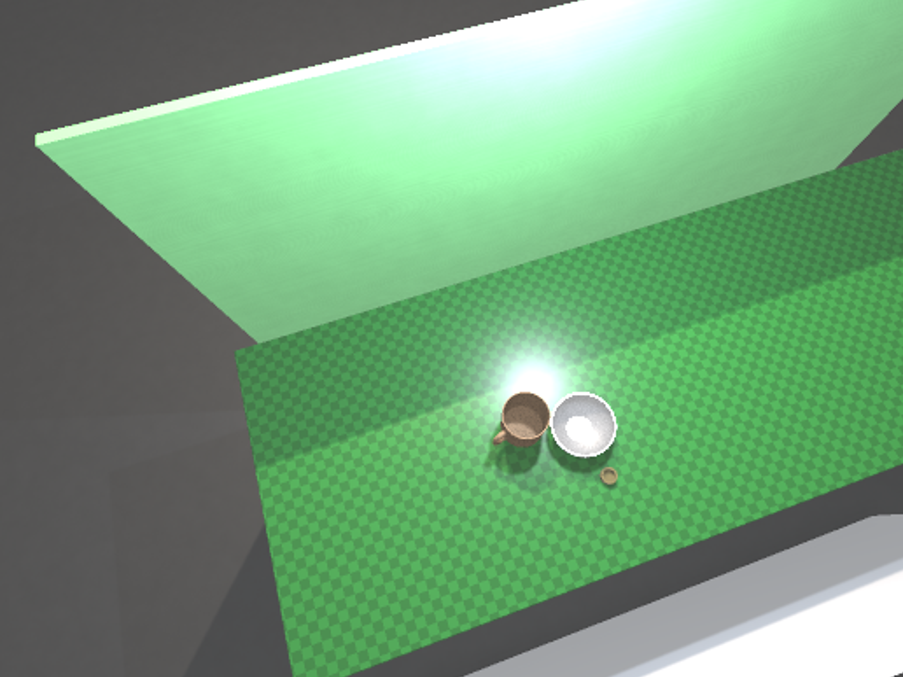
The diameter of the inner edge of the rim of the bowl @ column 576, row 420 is 12.1 cm.
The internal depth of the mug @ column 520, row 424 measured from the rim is 9.5 cm.
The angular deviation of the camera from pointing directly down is 23 deg.
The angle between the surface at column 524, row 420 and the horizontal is 0 deg.
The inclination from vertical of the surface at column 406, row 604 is 90 deg.
